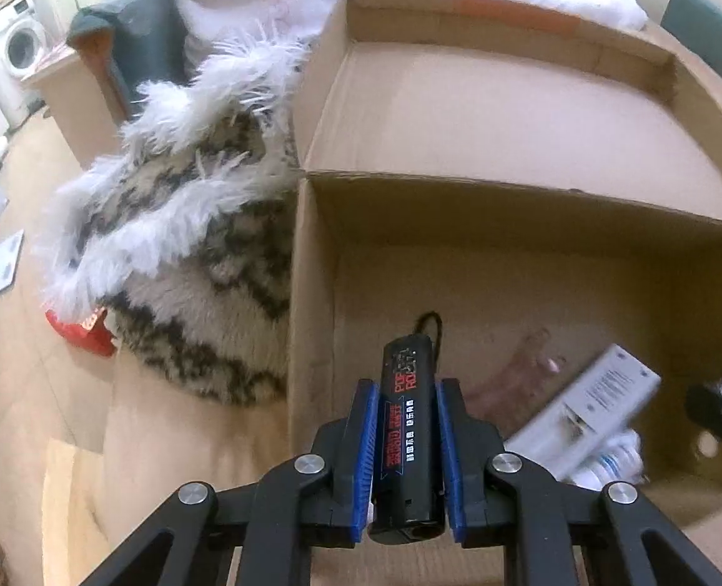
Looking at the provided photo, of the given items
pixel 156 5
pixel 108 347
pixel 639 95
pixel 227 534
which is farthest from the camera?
pixel 108 347

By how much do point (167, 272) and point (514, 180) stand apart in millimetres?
206

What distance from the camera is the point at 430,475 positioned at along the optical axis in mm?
85

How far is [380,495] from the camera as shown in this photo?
0.086 m

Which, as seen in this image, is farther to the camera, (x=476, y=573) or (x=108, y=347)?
(x=108, y=347)

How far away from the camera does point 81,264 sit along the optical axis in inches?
9.34

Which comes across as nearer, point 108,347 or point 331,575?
point 331,575

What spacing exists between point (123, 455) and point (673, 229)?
41.4 cm

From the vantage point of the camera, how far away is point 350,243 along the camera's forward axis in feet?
0.840

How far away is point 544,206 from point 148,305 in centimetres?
23.6

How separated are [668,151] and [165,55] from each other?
51.5 centimetres

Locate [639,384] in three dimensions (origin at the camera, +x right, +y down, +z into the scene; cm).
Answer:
(18.0, 6.2, 19.8)

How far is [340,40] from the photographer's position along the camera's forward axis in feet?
0.719

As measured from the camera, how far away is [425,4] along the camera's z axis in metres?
0.225

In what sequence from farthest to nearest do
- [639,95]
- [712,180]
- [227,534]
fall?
1. [639,95]
2. [712,180]
3. [227,534]

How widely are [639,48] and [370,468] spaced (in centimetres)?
36.2

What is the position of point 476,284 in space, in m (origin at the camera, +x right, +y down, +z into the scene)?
(0.077, -0.005, 0.250)

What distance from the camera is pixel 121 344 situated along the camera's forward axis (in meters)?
0.292

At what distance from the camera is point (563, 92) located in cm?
21.0

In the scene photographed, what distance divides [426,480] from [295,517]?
35 millimetres

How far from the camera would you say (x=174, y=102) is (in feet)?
0.824

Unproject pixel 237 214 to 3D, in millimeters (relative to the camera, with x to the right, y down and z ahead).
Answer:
(-73, -46, 216)

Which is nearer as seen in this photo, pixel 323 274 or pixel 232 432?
pixel 323 274
